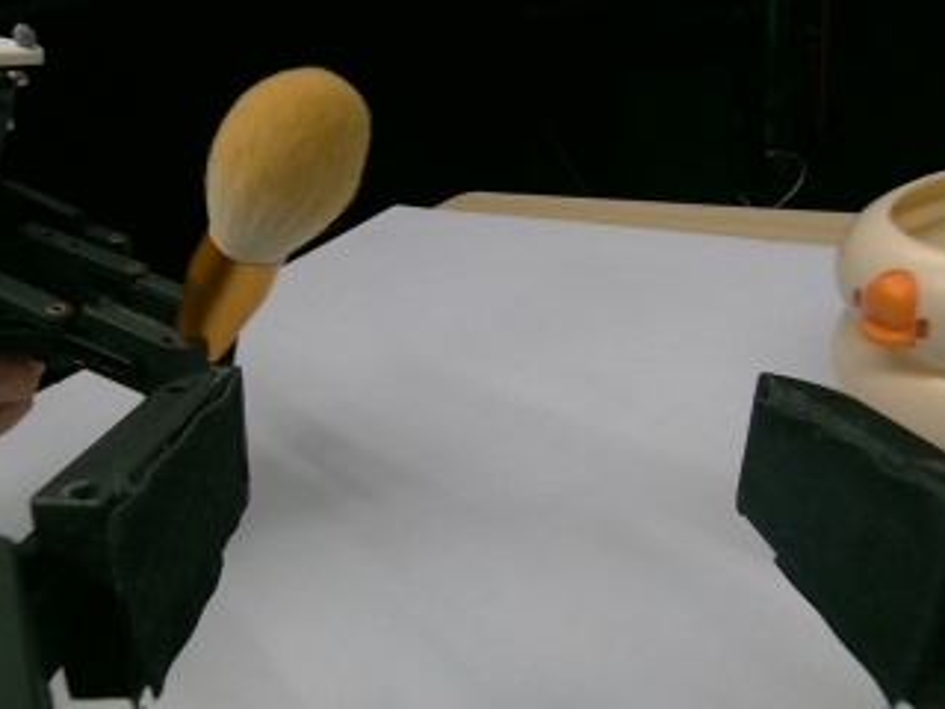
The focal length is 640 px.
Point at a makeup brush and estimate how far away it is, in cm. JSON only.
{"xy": [290, 146], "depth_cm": 16.1}
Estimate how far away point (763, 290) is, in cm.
36.3
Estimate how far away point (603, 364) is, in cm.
34.4
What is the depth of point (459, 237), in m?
0.56
